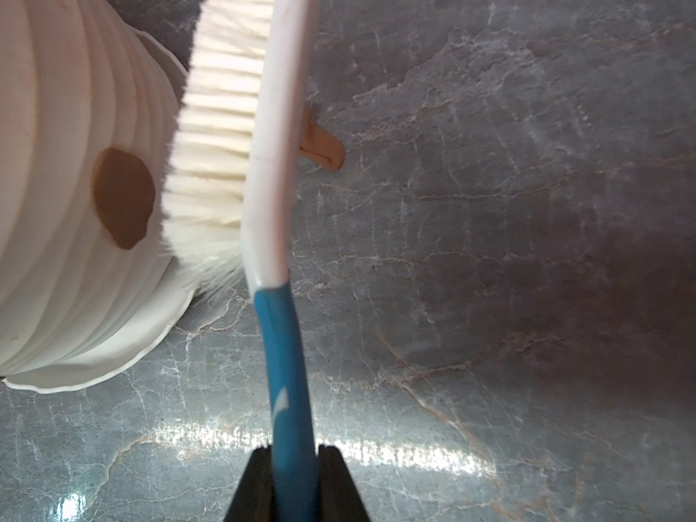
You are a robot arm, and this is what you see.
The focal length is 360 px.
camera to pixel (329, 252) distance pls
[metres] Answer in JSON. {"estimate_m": 0.208}
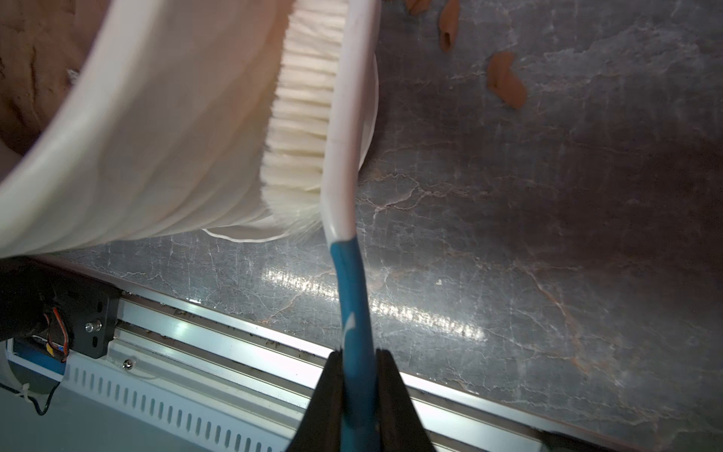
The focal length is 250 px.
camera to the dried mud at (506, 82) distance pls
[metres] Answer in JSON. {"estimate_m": 0.195}
